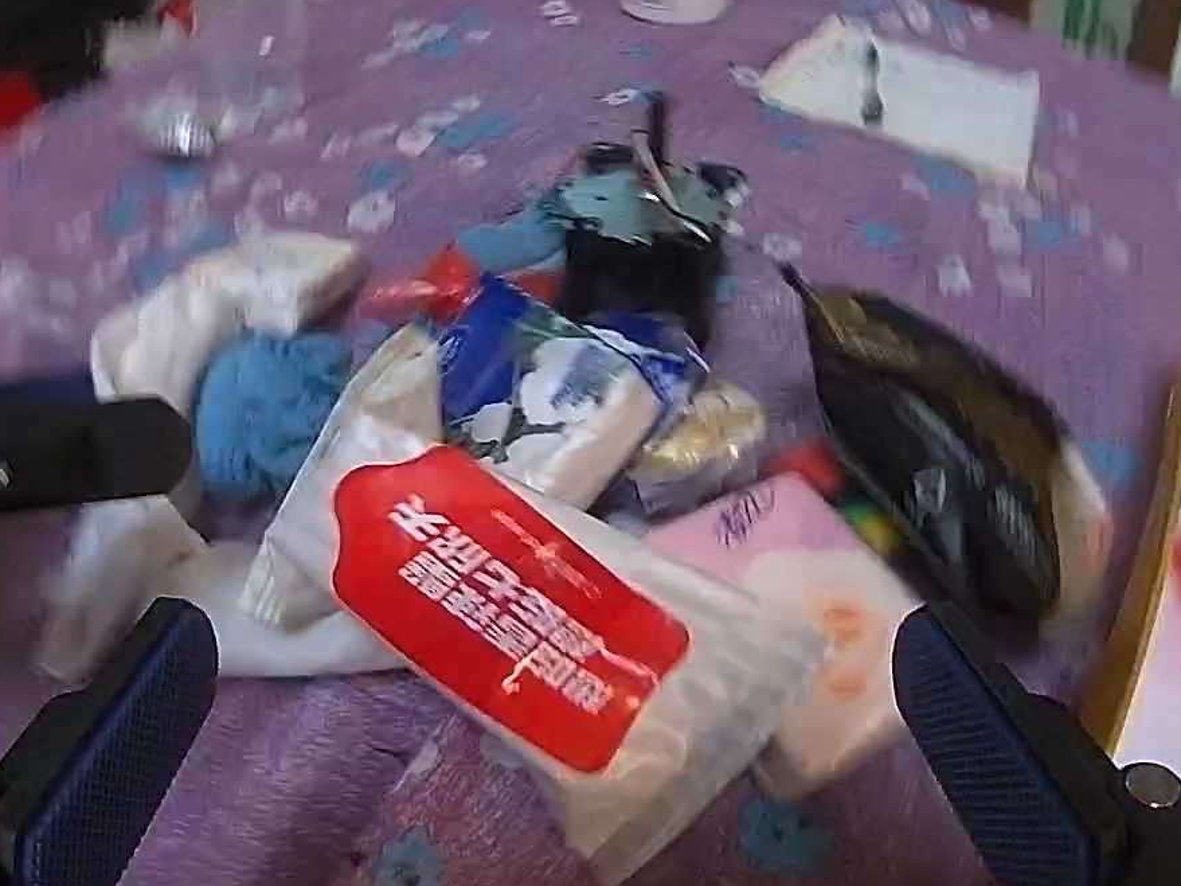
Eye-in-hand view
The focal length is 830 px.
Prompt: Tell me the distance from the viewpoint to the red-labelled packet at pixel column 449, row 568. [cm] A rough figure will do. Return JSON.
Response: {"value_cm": 16}

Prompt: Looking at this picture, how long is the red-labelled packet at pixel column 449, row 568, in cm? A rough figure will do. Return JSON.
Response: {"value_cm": 8}

